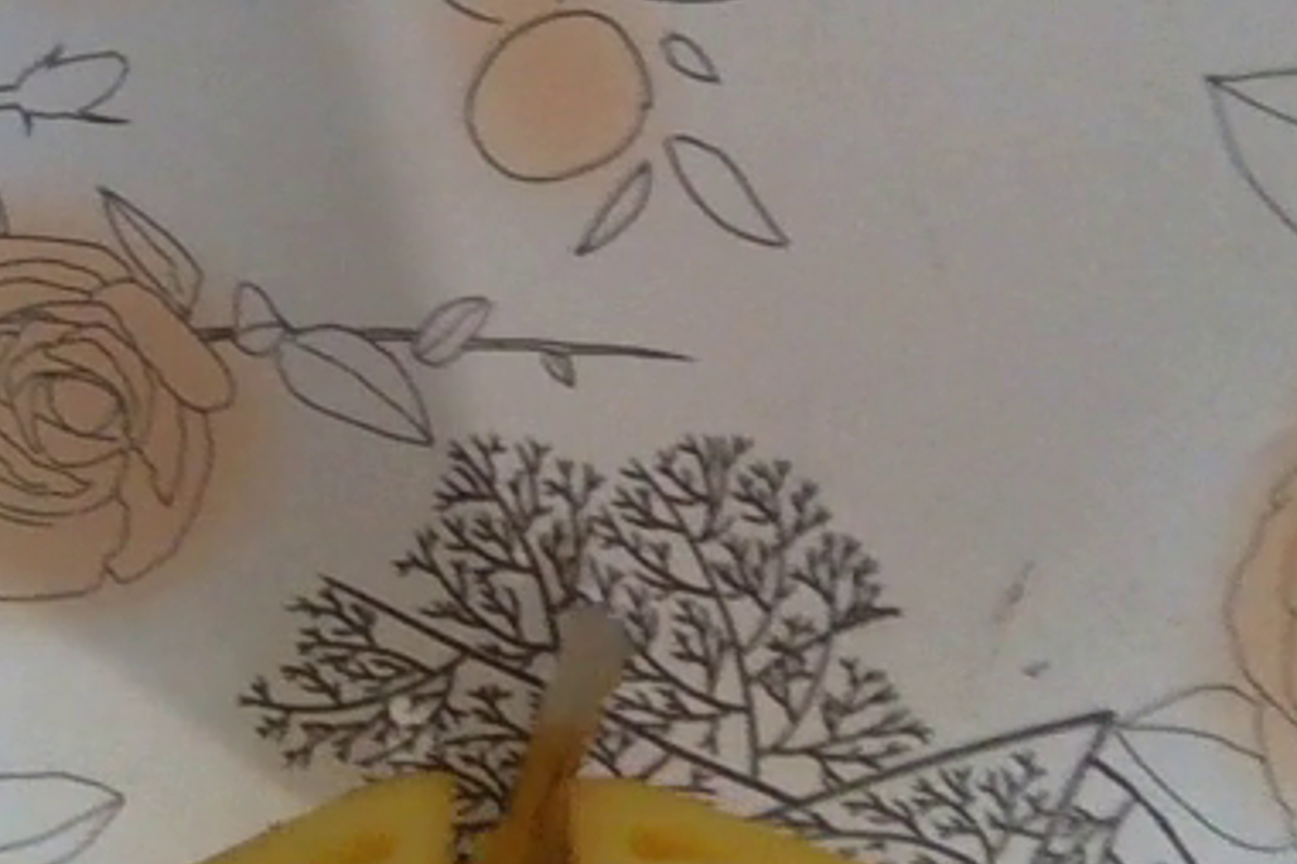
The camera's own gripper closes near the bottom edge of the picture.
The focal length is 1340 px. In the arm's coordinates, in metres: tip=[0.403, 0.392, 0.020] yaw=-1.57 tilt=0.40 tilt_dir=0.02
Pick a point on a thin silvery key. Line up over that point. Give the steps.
Thin silvery key: at (571, 701)
Where the gripper would land: (511, 833)
Gap right in the picture ≈ 0.004 m
Gap up in the picture ≈ 0.009 m
Picture right, in the arm's axes = (cos(yaw), sin(yaw)) = (cos(-1.57), sin(-1.57)) = (0.001, -1.000)
Picture up, in the arm's axes = (-sin(yaw), cos(yaw)) = (1.000, 0.001)
Move = gap right × picture right + gap up × picture up = 0.004 × (0.001, -1.000) + 0.009 × (1.000, 0.001) = (0.009, -0.004) m
Goal = tip + move = (0.403, 0.392) + (0.009, -0.004) = (0.412, 0.388) m
Length of the move = √(0.009² + (-0.004)²) = 0.010 m
Already lined up (within 0.02 m)? 0.010 < 0.02, so yes
